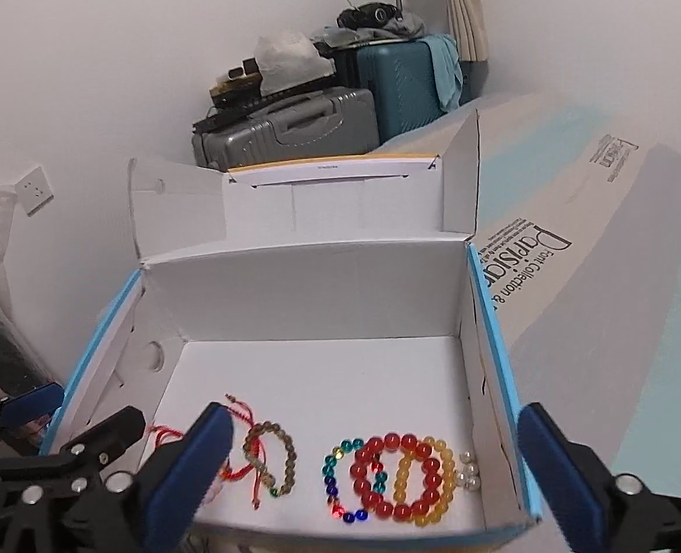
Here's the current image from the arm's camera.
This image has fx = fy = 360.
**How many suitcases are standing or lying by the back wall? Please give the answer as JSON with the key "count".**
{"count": 2}

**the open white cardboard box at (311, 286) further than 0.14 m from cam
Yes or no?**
Yes

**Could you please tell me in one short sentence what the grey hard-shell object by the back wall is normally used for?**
It is normally used for carrying clothes and belongings when travelling.

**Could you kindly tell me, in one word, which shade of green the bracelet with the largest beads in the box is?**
Red

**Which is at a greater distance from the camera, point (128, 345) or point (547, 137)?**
point (547, 137)

